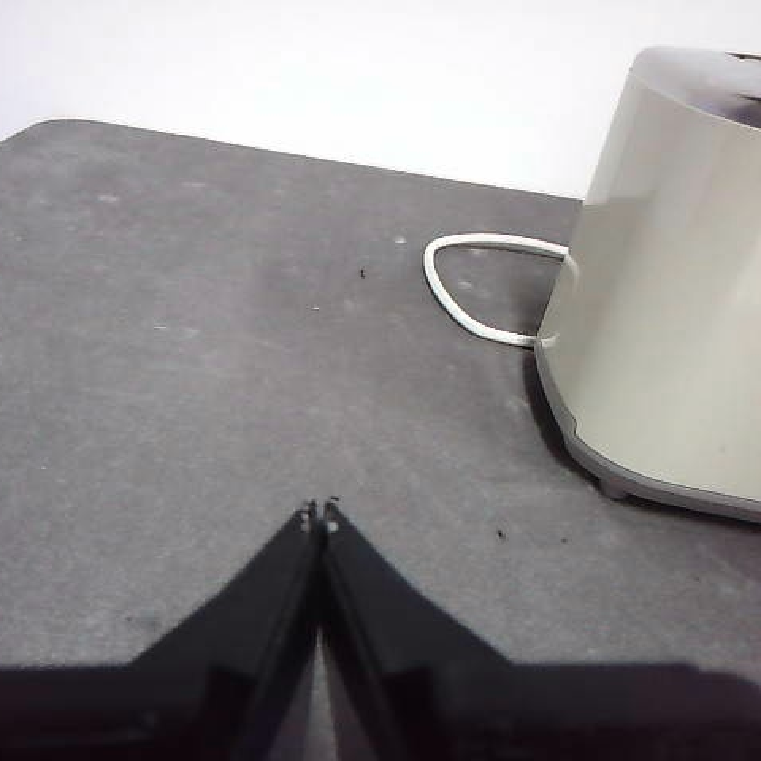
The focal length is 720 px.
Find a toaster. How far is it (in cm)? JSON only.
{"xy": [703, 286], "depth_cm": 27.5}
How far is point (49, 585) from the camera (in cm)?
25.5
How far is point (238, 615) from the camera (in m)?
0.089
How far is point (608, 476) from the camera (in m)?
0.326
